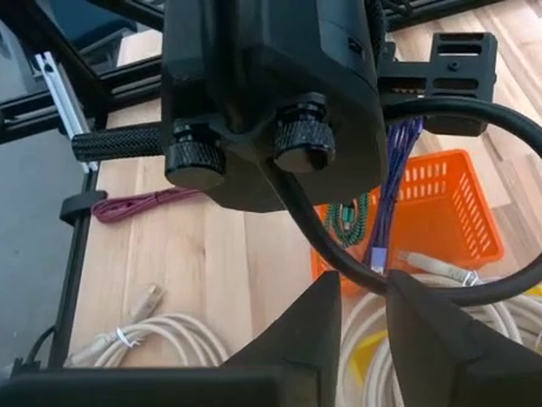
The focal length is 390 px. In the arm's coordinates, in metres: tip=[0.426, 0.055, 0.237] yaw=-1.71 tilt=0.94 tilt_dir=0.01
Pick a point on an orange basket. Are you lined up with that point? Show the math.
Orange basket: pixel (445, 229)
Going straight down, the gripper lands at: (403, 403)
Offset right in the picture: about 0.055 m
Offset up in the picture: about 0.152 m
Picture right, in the arm's axes = (cos(yaw), sin(yaw)) = (cos(-1.71), sin(-1.71)) = (-0.139, -0.990)
Picture up, in the arm's axes = (-sin(yaw), cos(yaw)) = (0.990, -0.139)
Move = offset right * picture right + offset up * picture up = 0.055 * (-0.139, -0.990) + 0.152 * (0.990, -0.139) = (0.143, -0.076) m
Goal = tip + move = (0.426, 0.055) + (0.143, -0.076) = (0.569, -0.021) m
Distance to move = sqrt(0.143^2 + (-0.076)^2) = 0.162 m
Lined up (within 0.02 m)? 0.162 >= 0.02, so no
